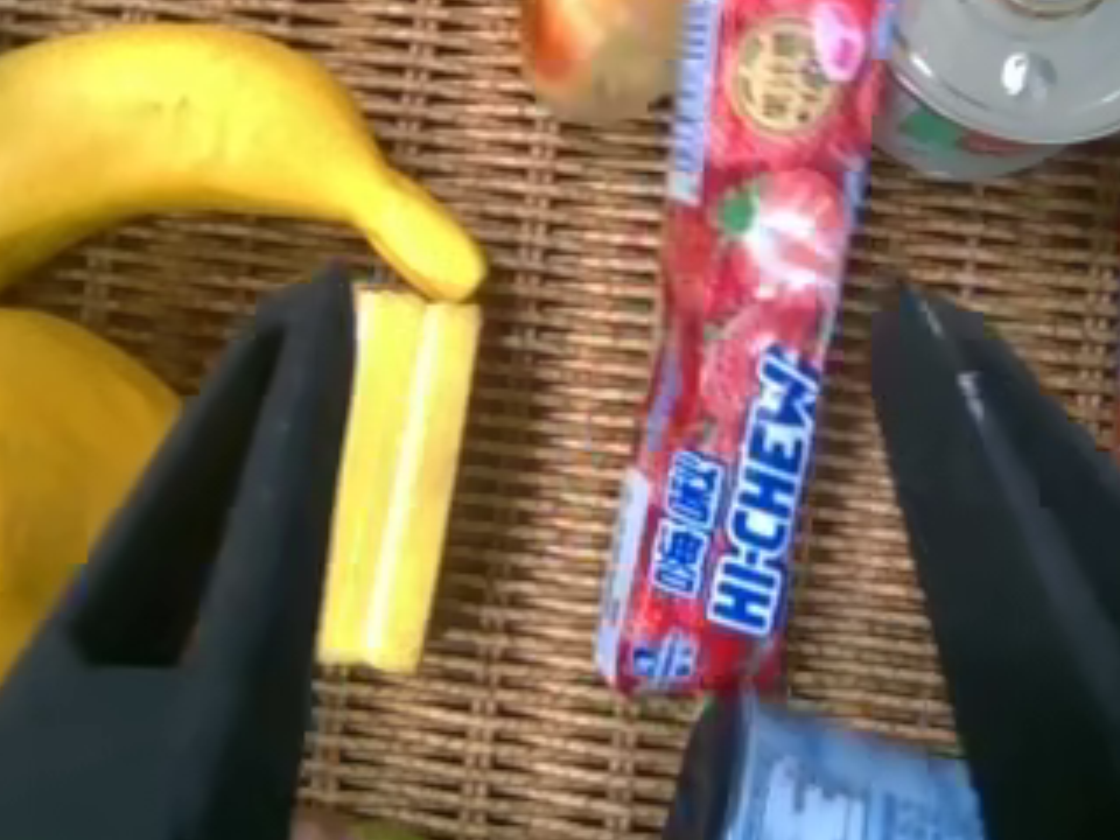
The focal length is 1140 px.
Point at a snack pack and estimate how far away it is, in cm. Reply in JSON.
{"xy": [782, 61], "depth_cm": 17.2}
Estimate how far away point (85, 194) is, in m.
0.197
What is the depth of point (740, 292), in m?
0.178
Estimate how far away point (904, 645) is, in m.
0.220
